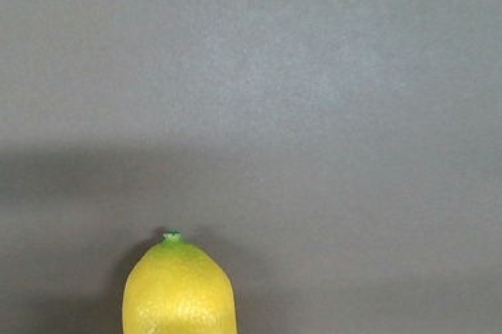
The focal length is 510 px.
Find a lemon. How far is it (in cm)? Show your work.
Location: (179, 313)
Endpoints: (122, 319), (235, 319)
Size in pixels = 235 - 122 = 113 px
Real size ~ 5.5 cm
Depth = focal length * real size / size in pixels = 510 * 5.5 / 113 = 24.8 cm
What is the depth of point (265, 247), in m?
0.292
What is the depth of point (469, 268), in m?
0.298
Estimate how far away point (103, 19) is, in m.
0.263
